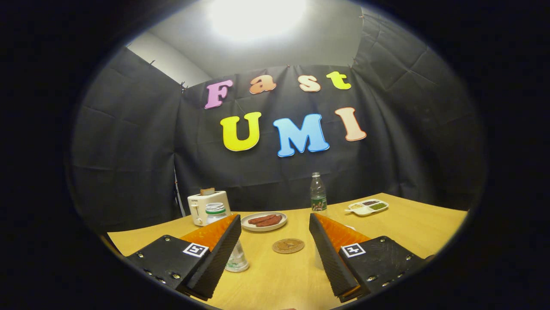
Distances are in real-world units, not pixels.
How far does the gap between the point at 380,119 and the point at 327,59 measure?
905 mm

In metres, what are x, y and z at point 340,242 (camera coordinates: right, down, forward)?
(0.047, 0.071, 0.082)

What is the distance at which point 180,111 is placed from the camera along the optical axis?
0.931 meters

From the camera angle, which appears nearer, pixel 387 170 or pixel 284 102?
pixel 387 170

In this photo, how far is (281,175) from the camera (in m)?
0.851

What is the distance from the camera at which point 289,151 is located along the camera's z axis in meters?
0.882

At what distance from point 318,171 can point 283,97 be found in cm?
68.1

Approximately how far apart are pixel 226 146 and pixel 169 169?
0.497 metres

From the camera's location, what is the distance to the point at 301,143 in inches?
35.01

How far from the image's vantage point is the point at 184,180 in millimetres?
854

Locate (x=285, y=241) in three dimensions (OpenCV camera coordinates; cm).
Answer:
(1.7, 24.4, 31.3)

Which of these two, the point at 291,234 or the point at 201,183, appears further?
the point at 201,183

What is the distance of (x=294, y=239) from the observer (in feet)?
1.055

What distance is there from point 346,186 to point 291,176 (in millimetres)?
368

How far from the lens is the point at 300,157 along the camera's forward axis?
0.869 metres

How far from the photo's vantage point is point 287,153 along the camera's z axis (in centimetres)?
88.0

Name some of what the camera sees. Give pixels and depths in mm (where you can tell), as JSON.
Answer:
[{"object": "white toaster", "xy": [202, 206], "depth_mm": 458}, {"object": "wooden table", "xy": [412, 224]}, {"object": "green label", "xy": [319, 204], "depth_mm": 441}, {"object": "round brown coaster", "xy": [288, 246], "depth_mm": 288}]

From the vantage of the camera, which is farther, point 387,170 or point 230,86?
point 230,86
